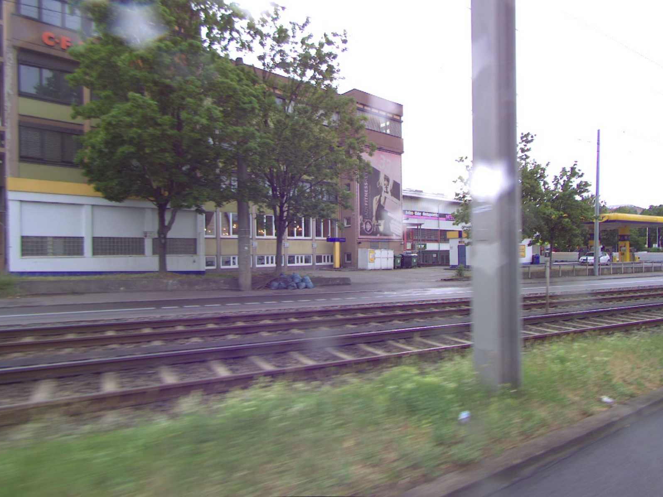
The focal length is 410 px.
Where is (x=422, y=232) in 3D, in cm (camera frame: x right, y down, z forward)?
(1347, -221, 6069)

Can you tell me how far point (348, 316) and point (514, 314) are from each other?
5.35 meters

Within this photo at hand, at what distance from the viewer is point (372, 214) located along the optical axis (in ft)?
130

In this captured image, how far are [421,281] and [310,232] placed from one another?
1527 cm

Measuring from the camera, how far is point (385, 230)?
134 ft

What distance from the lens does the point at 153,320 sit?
847cm

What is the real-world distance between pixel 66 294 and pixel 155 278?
3.44 metres

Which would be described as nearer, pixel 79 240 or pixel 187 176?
pixel 187 176

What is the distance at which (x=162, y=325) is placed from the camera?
8.61 metres

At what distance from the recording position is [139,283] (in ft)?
58.3

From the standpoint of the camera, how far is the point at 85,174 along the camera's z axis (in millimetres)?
17948

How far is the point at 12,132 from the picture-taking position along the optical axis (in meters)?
19.5

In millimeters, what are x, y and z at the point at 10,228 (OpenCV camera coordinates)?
(-15633, -913, 19466)

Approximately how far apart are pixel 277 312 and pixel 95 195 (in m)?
17.1

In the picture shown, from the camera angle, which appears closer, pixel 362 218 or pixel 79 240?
pixel 79 240

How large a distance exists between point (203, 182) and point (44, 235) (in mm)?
9365

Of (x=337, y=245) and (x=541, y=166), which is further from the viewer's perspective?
(x=337, y=245)

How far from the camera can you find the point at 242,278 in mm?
19387

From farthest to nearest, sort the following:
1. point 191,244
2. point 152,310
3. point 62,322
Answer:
point 191,244, point 152,310, point 62,322

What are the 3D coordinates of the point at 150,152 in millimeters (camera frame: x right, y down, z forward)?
(-6872, -3514, 15330)

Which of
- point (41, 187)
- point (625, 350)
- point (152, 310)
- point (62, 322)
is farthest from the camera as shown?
point (41, 187)

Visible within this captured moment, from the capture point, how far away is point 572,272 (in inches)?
1357

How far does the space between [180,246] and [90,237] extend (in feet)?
16.2
